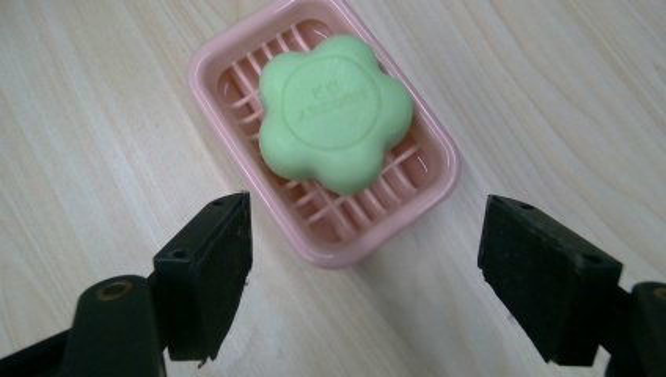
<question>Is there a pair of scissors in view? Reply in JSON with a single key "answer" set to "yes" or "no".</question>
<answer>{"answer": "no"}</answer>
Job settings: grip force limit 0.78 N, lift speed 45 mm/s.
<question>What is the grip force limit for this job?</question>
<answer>0.78 N</answer>
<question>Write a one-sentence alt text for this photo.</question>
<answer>A green flower-shaped soap sits in a pink slatted dish between two black gripper fingers.</answer>
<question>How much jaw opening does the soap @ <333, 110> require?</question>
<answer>58 mm</answer>
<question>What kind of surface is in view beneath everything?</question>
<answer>A pale wood-grain surface</answer>
